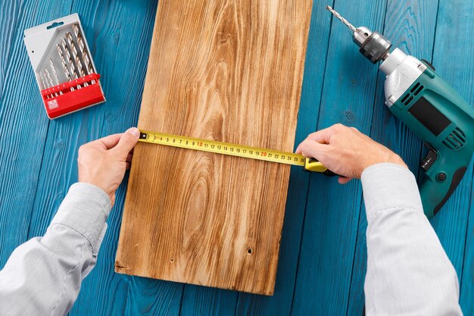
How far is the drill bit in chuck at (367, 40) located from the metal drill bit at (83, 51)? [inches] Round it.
about 18 in

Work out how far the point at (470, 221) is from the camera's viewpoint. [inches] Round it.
about 36 in

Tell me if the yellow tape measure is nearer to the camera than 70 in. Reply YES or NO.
YES

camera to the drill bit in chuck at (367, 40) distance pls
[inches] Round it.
about 34 in

